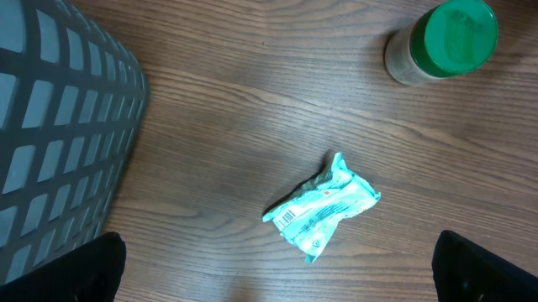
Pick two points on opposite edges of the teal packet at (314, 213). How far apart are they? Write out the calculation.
Real size ≈ 11.2 cm
Opposite edges: (287, 240), (356, 174)
Size in pixels = √((356 - 287)² + (240 - 174)²) = 95 px
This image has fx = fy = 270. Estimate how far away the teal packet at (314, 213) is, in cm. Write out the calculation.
Distance = focal length · real size / size in pixels = 270 · 11.2 / 95 = 31.8 cm
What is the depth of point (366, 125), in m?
0.330
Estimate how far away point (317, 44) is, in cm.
31.8
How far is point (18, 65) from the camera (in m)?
0.120
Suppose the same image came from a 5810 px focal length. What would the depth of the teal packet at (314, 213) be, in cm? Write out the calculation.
Distance = focal length · real size / size in pixels = 5810 · 11.2 / 95 = 685.0 cm
